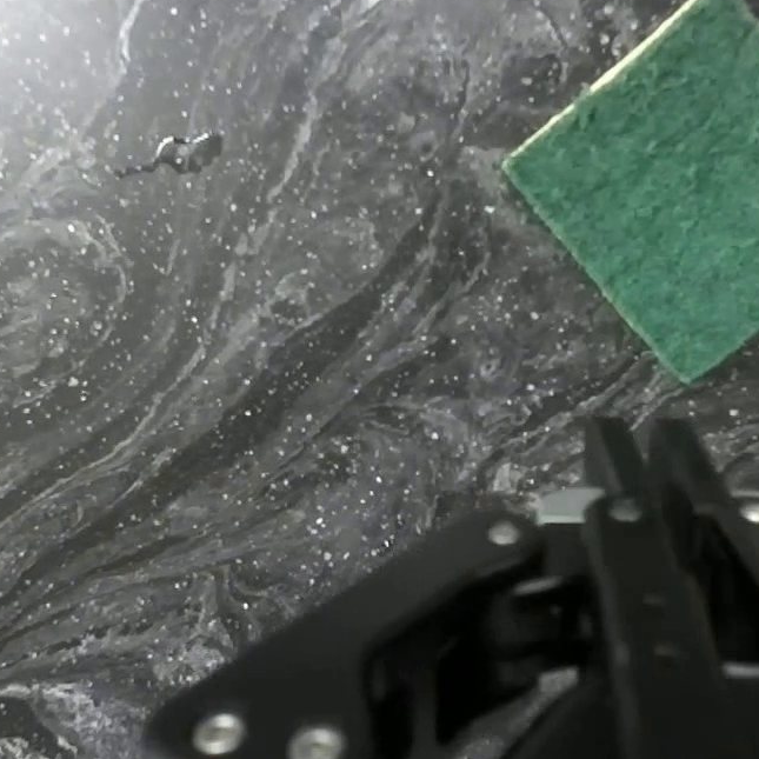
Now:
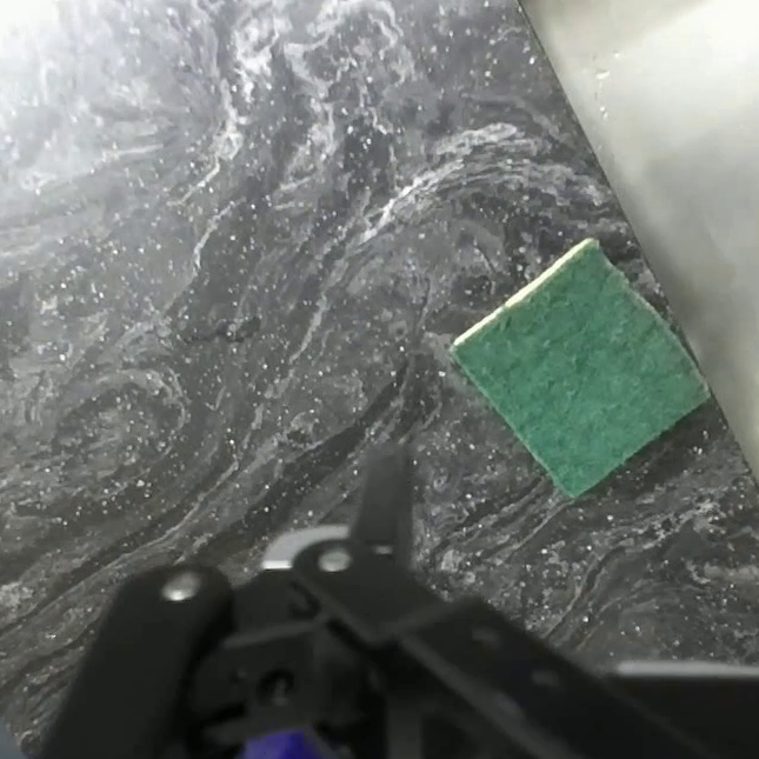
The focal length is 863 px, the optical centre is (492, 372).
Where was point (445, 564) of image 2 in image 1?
[499, 483]
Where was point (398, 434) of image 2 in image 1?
[428, 302]
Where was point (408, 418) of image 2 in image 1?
[443, 277]
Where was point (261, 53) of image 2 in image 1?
out of view
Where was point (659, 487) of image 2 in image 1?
out of view
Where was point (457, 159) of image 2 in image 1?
out of view
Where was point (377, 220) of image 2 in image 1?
out of view
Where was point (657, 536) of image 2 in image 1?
out of view
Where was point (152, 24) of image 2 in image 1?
out of view
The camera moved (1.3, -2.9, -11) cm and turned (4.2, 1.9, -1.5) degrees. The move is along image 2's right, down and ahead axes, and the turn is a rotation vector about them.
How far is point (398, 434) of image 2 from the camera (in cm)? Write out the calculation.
Match in image 1: (428, 302)
Lens distortion: small
Without the rotation = (428, 302) rotated by (-4.2, -1.9, 1.5) degrees = (400, 363)
Shift in y = 363 - 434 = -71 px
Pixels from centre = 363 - 372 = -9 px
Depth = (focal length * move down - pixels from centre * move ahead) / shift = (863 * (-2.9) - (-9) * (-11)) / (-71) = (-2502.7 - 99) / (-71) = -2601.7 / (-71) = 36.6 cm
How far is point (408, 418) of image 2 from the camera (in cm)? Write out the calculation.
Match in image 1: (443, 277)
Lens distortion: small
Without the rotation = (443, 277) rotated by (-4.2, -1.9, 1.5) degrees = (416, 339)
Shift in y = 339 - 418 = -79 px
Pixels from centre = 339 - 372 = -33 px
Depth = (focal length * move down - pixels from centre * move ahead) / shift = (863 * (-2.9) - (-33) * (-11)) / (-79) = (-2502.7 - 363) / (-79) = -2865.7 / (-79) = 36.3 cm
